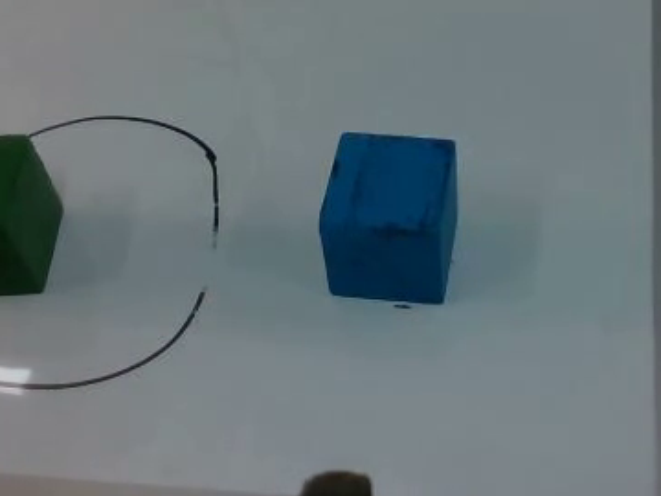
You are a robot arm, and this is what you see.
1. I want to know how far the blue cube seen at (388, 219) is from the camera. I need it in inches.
16.8 in.
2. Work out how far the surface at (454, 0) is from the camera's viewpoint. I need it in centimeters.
58.6 cm.
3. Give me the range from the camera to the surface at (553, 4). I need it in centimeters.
Approximately 57.5 cm.
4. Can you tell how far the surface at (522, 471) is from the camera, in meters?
Its depth is about 0.407 m.
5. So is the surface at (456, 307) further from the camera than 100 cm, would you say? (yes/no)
no
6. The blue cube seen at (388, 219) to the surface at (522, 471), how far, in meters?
Close to 0.107 m.
